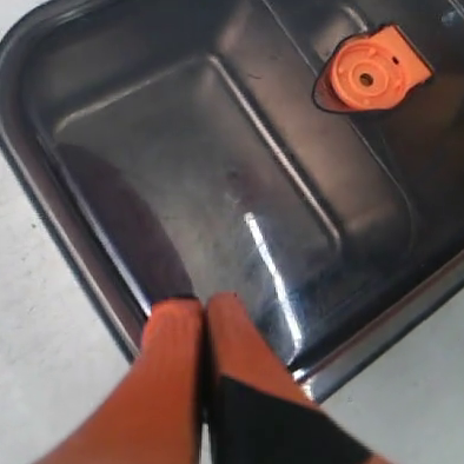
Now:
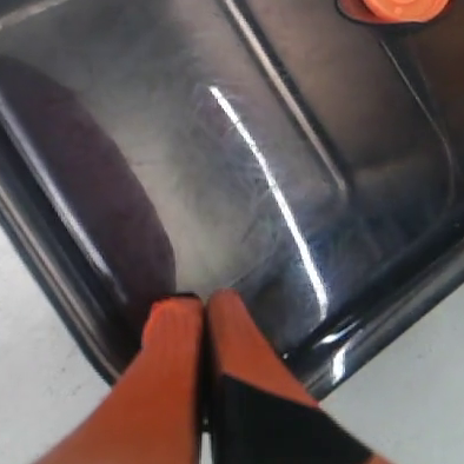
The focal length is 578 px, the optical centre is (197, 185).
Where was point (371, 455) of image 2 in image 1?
on the gripper
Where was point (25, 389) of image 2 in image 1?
[83, 395]
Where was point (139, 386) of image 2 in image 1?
on the gripper
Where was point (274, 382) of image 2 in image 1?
on the gripper
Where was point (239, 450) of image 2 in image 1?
on the gripper
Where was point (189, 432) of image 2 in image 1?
on the gripper
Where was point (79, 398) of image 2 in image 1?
hidden
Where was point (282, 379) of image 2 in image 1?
on the gripper
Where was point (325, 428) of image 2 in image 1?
on the gripper
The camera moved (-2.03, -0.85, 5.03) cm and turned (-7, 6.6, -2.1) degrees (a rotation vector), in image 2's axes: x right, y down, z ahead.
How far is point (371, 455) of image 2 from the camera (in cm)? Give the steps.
In image 1: it moves with the camera, so can't triangulate
Depth by eye ≈ 6.6 cm
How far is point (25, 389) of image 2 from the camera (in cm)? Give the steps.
In image 1: (83, 395)
Lens distortion: small
Corrected for the turn = (83, 395) rotated by (7, -6.6, 2.1) degrees = (11, 318)
Shift in y = 318 − 389 = -71 px
Pixels from centre = 318 − 185 = 133 px
Depth = (focal length × move down − pixels from centre × move ahead) ÷ shift = (578 × (-0.85) − 133 × 5.03) ÷ (-71) = (-491.3 − 668.99) ÷ (-71) = -1160.29 ÷ (-71) = 16.3 cm
